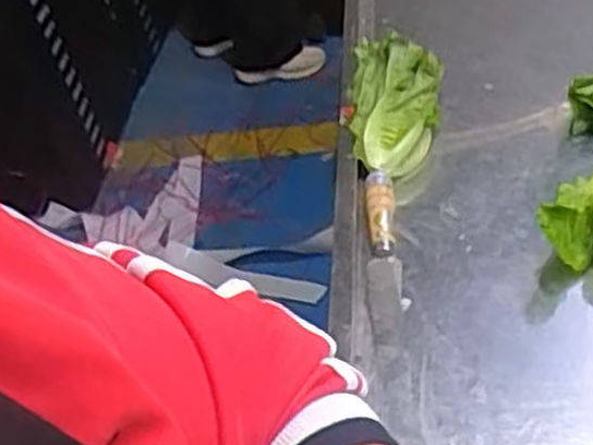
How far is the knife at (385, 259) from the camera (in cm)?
72.3
